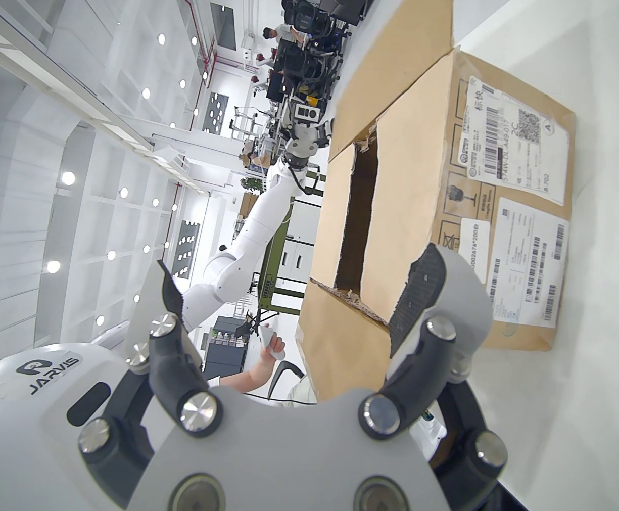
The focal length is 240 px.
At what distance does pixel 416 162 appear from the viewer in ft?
0.688

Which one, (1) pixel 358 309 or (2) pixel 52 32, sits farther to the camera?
(2) pixel 52 32

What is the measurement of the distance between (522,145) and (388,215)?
0.126 metres

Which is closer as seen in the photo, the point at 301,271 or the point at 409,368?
the point at 409,368

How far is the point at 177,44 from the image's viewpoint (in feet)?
17.189

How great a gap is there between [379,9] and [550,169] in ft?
10.853

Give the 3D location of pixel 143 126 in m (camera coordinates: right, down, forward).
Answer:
(-3.784, -2.929, 5.035)

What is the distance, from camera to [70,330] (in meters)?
4.515

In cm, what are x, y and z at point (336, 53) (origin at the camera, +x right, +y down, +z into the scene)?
(39.2, -302.2, 339.3)

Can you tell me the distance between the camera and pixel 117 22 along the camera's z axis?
12.804ft

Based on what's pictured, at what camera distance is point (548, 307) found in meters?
0.223

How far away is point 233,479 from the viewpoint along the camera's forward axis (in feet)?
0.150

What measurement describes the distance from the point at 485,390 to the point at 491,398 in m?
0.011

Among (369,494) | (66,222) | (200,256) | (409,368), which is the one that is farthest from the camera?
(200,256)

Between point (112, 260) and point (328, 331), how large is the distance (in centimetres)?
682.9

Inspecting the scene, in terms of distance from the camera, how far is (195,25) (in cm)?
534.0

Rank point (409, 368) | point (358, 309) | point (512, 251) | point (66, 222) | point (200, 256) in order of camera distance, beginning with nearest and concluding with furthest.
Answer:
point (409, 368)
point (512, 251)
point (358, 309)
point (66, 222)
point (200, 256)

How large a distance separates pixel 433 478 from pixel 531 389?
11.24 inches

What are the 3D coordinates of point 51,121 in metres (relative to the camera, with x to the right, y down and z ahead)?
(-4.381, -2.271, 3.481)

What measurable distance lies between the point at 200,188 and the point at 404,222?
25.619 ft

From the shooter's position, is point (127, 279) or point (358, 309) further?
point (127, 279)

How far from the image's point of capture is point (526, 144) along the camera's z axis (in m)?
0.196

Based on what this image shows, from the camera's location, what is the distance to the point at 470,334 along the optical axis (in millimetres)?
76
